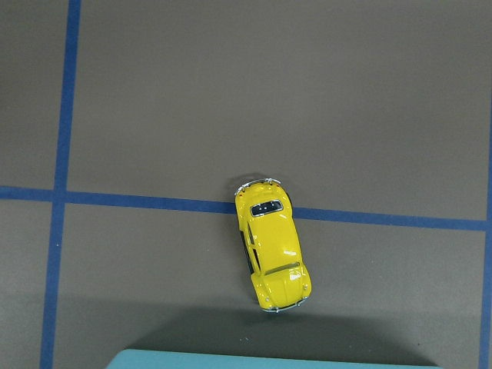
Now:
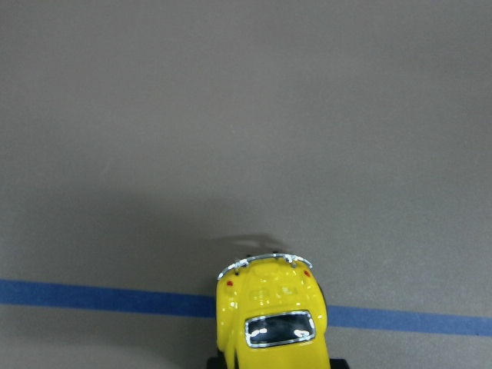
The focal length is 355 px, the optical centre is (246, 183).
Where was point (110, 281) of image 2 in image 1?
[192, 197]
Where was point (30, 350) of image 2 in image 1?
[155, 231]
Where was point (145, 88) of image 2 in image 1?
[204, 103]
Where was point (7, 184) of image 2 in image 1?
[143, 151]
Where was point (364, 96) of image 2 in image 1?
[313, 100]
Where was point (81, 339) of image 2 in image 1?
[179, 225]
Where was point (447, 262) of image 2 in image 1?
[365, 184]
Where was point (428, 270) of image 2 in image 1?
[354, 189]
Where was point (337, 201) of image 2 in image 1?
[302, 154]
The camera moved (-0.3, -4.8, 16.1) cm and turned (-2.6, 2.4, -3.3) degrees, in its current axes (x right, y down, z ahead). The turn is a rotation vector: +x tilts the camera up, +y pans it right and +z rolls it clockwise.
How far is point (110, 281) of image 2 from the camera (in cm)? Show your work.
In image 1: (192, 197)
Lens distortion: small
Corrected for the turn = (192, 197) rotated by (2.6, -2.4, 3.3) degrees = (176, 177)
Disparity in y = 177 - 281 = -104 px
Pixels from centre = 177 - 183 = -6 px
Depth = (focal length * move down - pixels from centre * move ahead) / disparity = (355 * (-4.8) - (-6) * 16.1) / (-104) = (-1704 - (-96.6)) / (-104) = -1607.4 / (-104) = 15.5 cm
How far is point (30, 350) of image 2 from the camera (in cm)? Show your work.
In image 1: (155, 231)
Lens distortion: small
Corrected for the turn = (155, 231) rotated by (2.6, -2.4, 3.3) degrees = (137, 209)
Disparity in y = 209 - 350 = -141 px
Pixels from centre = 209 - 183 = 26 px
Depth = (focal length * move down - pixels from centre * move ahead) / disparity = (355 * (-4.8) - 26 * 16.1) / (-141) = (-1704 - 418.6) / (-141) = -2122.6 / (-141) = 15.1 cm
